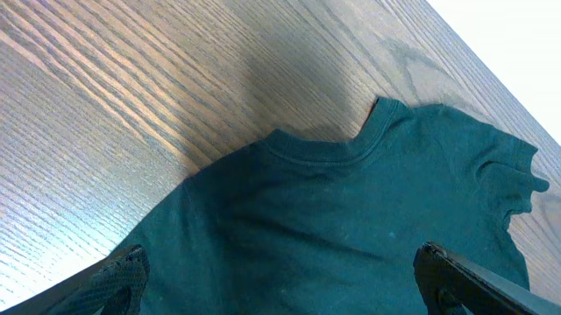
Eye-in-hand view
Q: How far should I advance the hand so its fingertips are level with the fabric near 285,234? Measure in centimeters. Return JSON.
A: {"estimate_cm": 12.4}
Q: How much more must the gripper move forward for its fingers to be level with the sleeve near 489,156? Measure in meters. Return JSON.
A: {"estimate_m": 0.256}
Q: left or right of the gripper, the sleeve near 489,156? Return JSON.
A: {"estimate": "right"}
